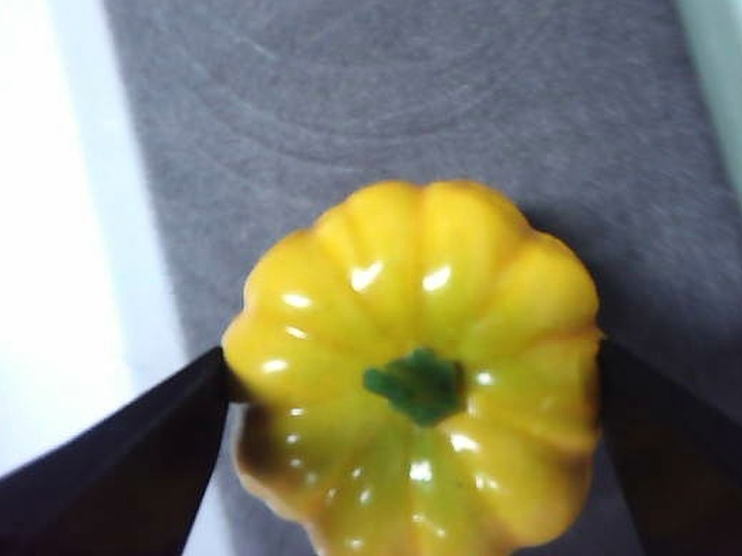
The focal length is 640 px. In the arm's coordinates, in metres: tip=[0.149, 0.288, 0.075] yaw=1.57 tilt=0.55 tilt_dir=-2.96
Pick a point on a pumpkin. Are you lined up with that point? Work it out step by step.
Pumpkin: pixel (415, 286)
Going straight down, the gripper lands at: (415, 366)
Offset right in the picture ≈ 0.002 m
Offset up in the picture ≈ 0.015 m
Picture right, in the arm's axes = (cos(yaw), sin(yaw)) = (cos(1.57), sin(1.57)) = (0.001, 1.000)
Picture up, in the arm's axes = (-sin(yaw), cos(yaw)) = (-1.000, 0.001)
Move = offset right × picture right + offset up × picture up = 0.002 × (0.001, 1.000) + 0.015 × (-1.000, 0.001) = (-0.015, 0.002) m
New position = tip + move = (0.149, 0.288) + (-0.015, 0.002) = (0.134, 0.290) m
Length of the move = √((-0.015)² + 0.002²) = 0.015 m
Lined up (within 0.02 m)? 0.015 < 0.02, so yes
